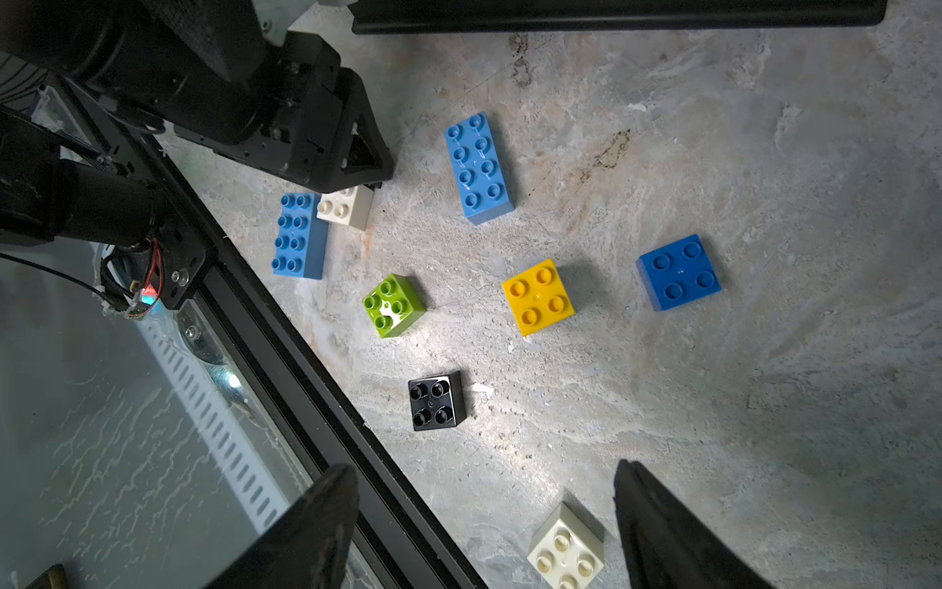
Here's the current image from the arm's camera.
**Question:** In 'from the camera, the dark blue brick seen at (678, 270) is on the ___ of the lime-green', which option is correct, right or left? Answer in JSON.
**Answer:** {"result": "right"}

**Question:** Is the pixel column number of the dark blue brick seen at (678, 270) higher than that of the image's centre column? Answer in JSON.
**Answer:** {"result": "yes"}

